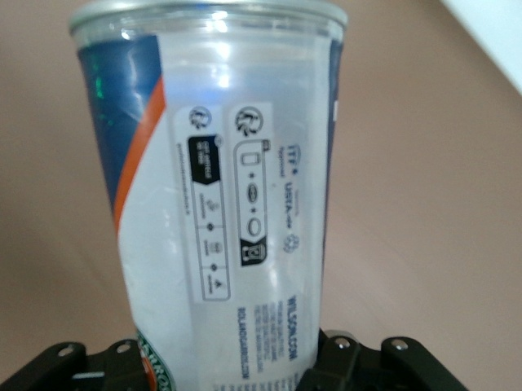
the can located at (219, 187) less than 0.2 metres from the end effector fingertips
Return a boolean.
True

